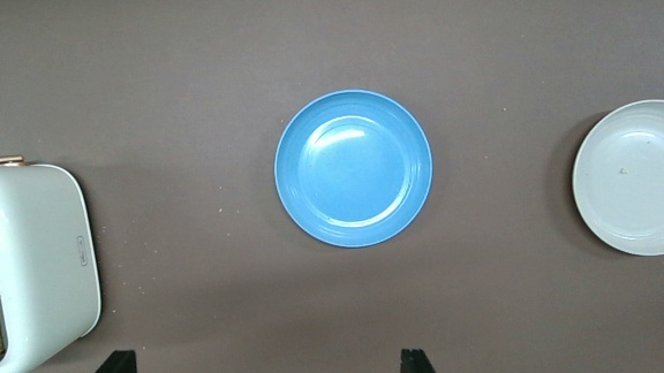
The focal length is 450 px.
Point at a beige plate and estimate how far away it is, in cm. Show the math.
Position in the image: (623, 177)
Edge pixels: (617, 108), (617, 250)
Span in the image = 250 - 108 = 142 px
True span ≈ 18.0 cm
Distance = focal length * true span / span in the image = 450 * 18.0 / 142 = 57.0 cm
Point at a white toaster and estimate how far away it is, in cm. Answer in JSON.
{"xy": [42, 253], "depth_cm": 47.6}
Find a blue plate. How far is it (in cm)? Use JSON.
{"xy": [353, 168], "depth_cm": 58.0}
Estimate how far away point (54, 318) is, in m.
0.483
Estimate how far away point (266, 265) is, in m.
0.595
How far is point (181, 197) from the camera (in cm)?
59.1
